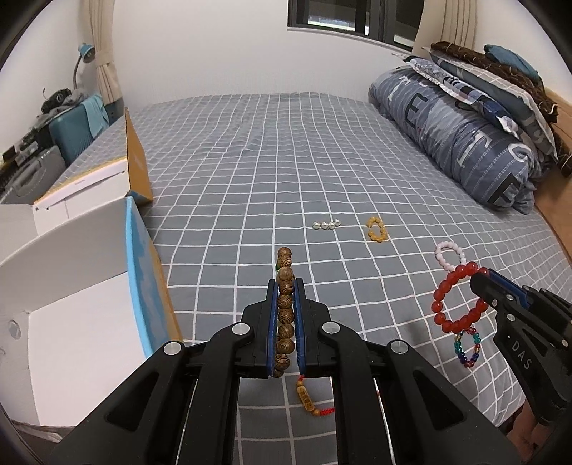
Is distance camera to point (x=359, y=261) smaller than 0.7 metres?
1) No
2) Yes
2
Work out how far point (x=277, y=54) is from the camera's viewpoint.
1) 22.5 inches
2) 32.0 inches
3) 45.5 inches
2
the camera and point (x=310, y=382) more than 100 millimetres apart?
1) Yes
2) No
1
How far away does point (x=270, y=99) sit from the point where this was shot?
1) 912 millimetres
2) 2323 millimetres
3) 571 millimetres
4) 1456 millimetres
1
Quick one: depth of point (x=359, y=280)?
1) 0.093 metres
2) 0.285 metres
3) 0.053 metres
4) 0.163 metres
2
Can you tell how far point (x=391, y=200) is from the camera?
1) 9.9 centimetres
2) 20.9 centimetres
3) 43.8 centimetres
3
